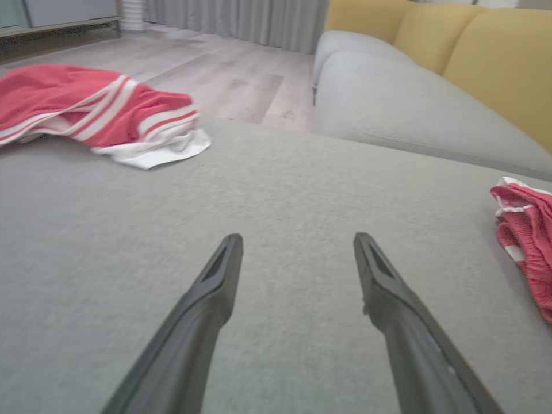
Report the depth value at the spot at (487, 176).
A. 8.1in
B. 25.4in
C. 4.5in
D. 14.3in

D.

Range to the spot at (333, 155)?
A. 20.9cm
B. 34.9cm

B.

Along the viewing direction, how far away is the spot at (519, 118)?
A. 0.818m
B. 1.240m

A.

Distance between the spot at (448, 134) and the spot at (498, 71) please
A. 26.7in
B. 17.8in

A.

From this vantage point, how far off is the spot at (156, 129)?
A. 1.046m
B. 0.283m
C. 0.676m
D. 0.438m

B.

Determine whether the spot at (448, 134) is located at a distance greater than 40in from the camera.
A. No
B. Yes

A.

